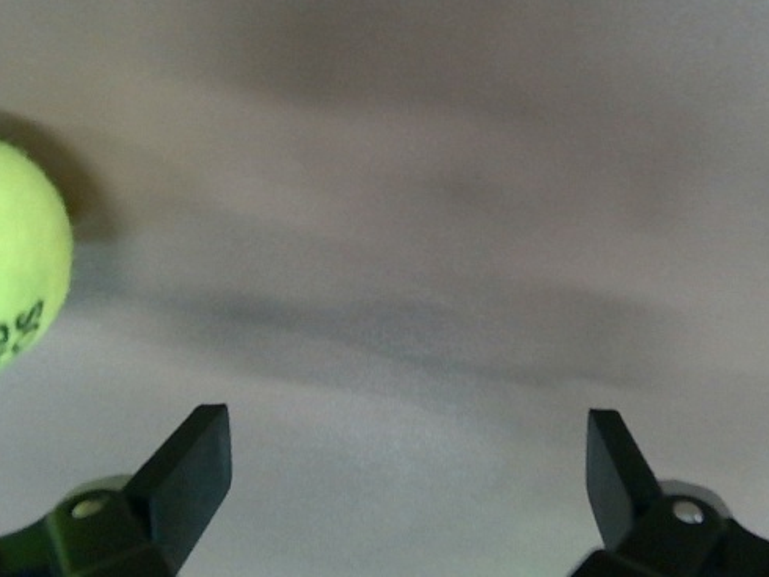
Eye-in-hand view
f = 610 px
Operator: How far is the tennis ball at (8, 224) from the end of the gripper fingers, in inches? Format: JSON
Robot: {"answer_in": 4.4}
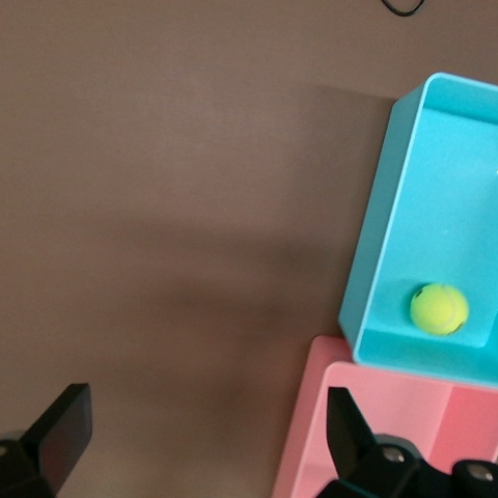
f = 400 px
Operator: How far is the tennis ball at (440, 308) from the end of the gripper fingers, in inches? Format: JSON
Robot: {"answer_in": 16.8}
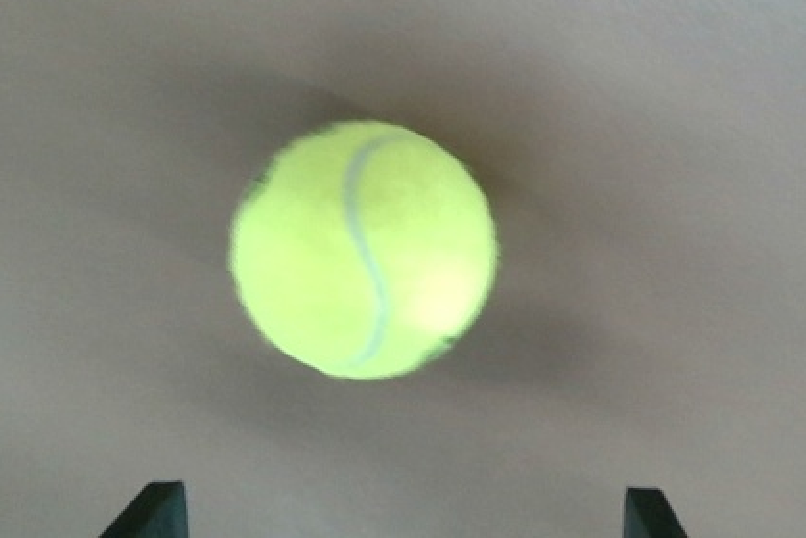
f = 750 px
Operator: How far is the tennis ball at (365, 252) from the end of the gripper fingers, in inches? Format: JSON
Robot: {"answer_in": 2.3}
